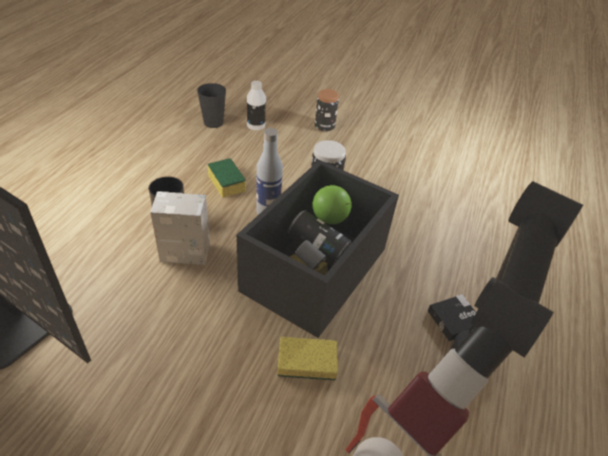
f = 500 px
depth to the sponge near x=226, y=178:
1270 millimeters.
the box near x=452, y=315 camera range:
1032 millimeters.
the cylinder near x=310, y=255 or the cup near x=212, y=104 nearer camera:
The cylinder.
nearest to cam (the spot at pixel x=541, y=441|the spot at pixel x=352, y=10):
The spot at pixel x=541, y=441.
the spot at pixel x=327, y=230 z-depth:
1016 millimeters.
